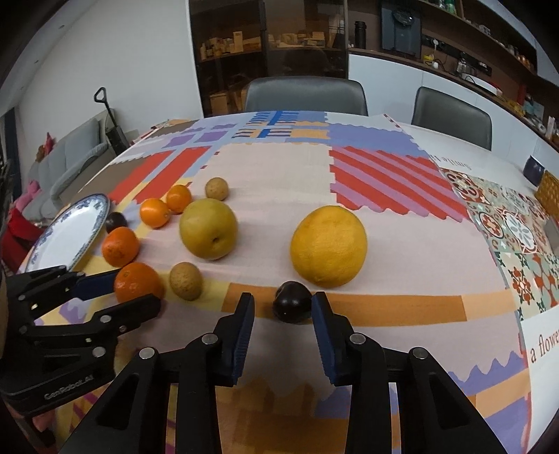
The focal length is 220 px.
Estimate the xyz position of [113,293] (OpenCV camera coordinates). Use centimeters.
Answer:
(-16.0, 4.9, 15.3)

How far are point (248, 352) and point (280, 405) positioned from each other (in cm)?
4.1

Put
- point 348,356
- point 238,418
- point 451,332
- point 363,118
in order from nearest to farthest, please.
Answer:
1. point 348,356
2. point 238,418
3. point 451,332
4. point 363,118

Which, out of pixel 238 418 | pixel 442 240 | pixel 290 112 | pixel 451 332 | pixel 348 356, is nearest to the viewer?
pixel 348 356

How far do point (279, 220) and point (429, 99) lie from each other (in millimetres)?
813

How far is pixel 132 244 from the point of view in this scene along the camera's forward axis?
0.169 metres

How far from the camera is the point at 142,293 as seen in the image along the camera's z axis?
0.129 meters

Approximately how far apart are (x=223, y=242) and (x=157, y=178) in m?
0.233

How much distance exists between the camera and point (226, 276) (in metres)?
0.166

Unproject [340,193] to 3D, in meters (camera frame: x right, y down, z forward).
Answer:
(0.066, -0.054, 0.236)

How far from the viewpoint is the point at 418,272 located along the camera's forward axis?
0.157 meters

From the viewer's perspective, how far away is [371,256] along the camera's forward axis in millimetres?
173

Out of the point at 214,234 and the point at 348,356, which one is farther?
the point at 214,234

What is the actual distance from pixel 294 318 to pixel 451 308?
13.1 centimetres

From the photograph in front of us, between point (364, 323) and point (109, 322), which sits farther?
point (364, 323)

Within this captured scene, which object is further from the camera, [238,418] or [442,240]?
[442,240]

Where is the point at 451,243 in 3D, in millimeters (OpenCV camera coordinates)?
(178, 3, 176)

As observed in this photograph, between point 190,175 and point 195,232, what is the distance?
0.185 metres

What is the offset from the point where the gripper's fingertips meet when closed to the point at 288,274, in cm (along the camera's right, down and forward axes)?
(0.3, -1.1, 3.6)

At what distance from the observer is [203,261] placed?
177mm

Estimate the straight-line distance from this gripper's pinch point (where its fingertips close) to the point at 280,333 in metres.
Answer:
0.025

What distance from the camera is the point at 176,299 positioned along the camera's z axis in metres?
0.152

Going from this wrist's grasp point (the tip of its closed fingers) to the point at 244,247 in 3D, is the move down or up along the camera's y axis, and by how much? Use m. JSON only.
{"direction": "up", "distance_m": 0.031}

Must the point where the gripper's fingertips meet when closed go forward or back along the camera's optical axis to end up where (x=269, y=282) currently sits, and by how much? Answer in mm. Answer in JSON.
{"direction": "forward", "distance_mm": 32}

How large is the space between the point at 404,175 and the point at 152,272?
12.84 inches

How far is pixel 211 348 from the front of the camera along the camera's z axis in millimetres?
69

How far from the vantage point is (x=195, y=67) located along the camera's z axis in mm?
874
